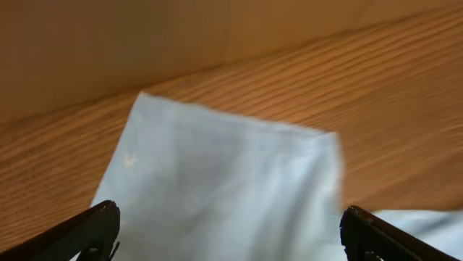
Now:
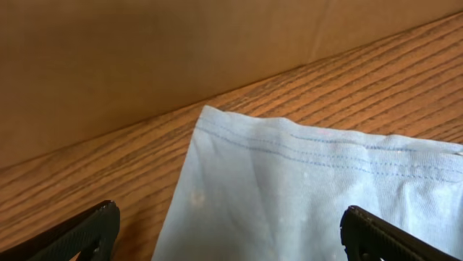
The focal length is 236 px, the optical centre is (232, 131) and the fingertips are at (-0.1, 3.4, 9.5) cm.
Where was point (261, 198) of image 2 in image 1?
[178, 162]
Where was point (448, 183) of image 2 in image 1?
[303, 156]
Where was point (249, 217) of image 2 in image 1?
[168, 175]
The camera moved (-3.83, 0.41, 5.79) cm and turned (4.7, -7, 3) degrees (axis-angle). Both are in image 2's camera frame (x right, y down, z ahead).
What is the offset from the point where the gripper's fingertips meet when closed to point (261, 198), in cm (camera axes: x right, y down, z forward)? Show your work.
In image 1: (178, 162)
Lens distortion: small
Corrected for the turn = (178, 162) rotated by (-4.7, 7, -3) degrees = (209, 183)
Parallax in x = 209 - 261 = -52 px
Pixels from centre = 209 - 232 = -23 px
Depth = (focal length · move right - pixels from centre · move ahead) / parallax = (236 · (-3.83) - (-23) · 5.79) / (-52) = (-903.88 - (-133.17)) / (-52) = -770.71 / (-52) = 14.8 cm
Right of the camera = (x - centre x) · depth / focal length = (261 - 232) · 14.8 / 236 = 1.8 cm
Down from the camera = (y - centre y) · depth / focal length = (198 - 131) · 14.8 / 236 = 4.2 cm
Offset = (right, down, depth) - fingertips = (1.8, 4.2, 14.8) - (-0.1, 3.4, 9.5) = (1.9, 0.8, 5.3) cm
Would the fingertips close on that exact spot? no
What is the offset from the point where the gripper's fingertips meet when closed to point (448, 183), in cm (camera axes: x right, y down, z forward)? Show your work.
In image 1: (303, 156)
Lens distortion: small
Corrected for the turn = (303, 156) rotated by (-4.7, 7, -3) degrees = (339, 173)
Parallax in x = 339 - 448 = -109 px
Pixels from centre = 339 - 232 = 107 px
Depth = (focal length · move right - pixels from centre · move ahead) / parallax = (236 · (-3.83) - 107 · 5.79) / (-109) = (-903.88 - 619.53) / (-109) = -1523.41 / (-109) = 14.0 cm
Right of the camera ≈ 13.0 cm
Down from the camera ≈ 3.1 cm
Offset = (right, down, depth) - fingertips = (13.0, 3.1, 14.0) - (-0.1, 3.4, 9.5) = (13.1, -0.3, 4.5) cm
Would the fingertips close on that exact spot? no
